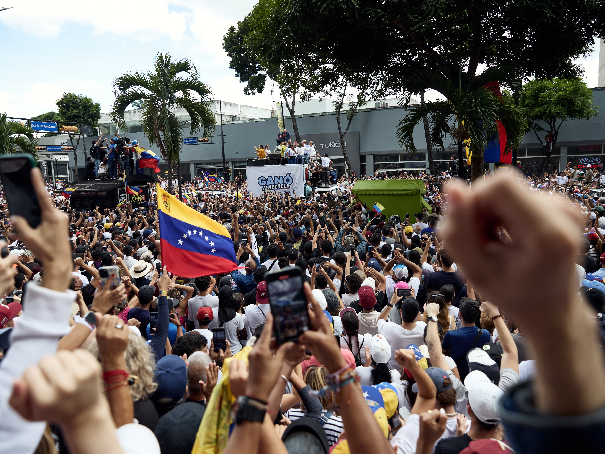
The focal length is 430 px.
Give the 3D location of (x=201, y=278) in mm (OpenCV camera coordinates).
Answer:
(-1464, 737, 6234)

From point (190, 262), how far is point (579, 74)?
57.2 feet

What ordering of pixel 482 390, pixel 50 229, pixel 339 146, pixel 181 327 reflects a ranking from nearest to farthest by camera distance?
pixel 50 229 < pixel 482 390 < pixel 181 327 < pixel 339 146

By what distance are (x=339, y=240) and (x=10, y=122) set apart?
1955cm

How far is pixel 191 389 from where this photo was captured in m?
3.13

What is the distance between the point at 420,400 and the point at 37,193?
8.22 feet

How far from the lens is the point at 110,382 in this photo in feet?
6.43

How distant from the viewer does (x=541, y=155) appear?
122 ft

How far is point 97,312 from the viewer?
2198mm

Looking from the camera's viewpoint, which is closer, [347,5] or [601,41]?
[347,5]

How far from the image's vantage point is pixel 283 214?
46.6 feet

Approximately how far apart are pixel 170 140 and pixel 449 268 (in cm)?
1280

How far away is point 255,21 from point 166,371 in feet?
67.2

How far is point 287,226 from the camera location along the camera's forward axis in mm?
12471

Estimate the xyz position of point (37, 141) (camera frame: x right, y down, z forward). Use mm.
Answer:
(-14725, -4740, 23885)

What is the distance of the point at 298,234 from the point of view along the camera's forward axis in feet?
35.9

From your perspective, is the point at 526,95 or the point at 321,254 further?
the point at 526,95

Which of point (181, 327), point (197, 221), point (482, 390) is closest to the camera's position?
point (482, 390)

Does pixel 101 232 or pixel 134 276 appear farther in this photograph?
pixel 101 232

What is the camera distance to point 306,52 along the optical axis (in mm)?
14974

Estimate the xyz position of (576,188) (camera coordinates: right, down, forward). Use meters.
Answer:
(11.83, -1.65, 18.92)

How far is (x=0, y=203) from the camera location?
984 inches

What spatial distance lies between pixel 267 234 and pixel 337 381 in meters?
10.1
